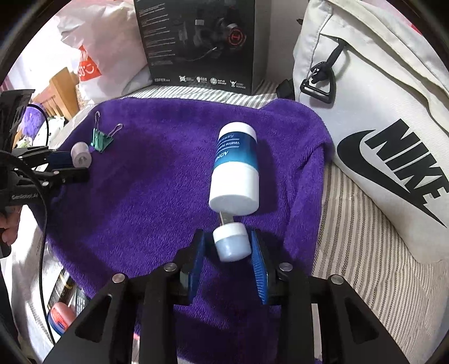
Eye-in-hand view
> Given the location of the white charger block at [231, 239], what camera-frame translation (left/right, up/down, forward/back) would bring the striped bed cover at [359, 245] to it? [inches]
4.7 inches left, 0.8 inches up and 0.5 inches back
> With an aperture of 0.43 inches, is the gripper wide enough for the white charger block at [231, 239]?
no
